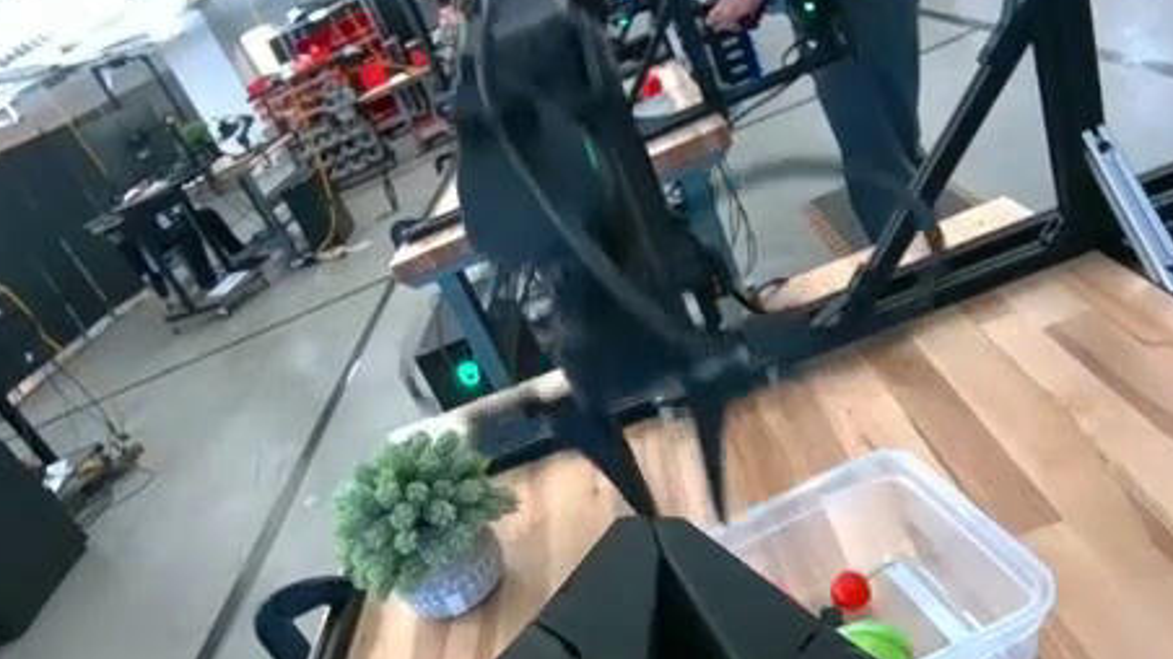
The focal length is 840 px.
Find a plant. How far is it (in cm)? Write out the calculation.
Position in the image: (416, 502)
Edges: (343, 561), (482, 457)
Size in the image = sqrt((482 - 343)^2 + (561 - 457)^2) = 174 px
Real size: about 12.9 cm
Depth = focal length * real size / size in the image = 840 * 12.9 / 174 = 62.3 cm
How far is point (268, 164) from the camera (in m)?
4.871
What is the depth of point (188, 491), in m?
3.107
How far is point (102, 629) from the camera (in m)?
2.510
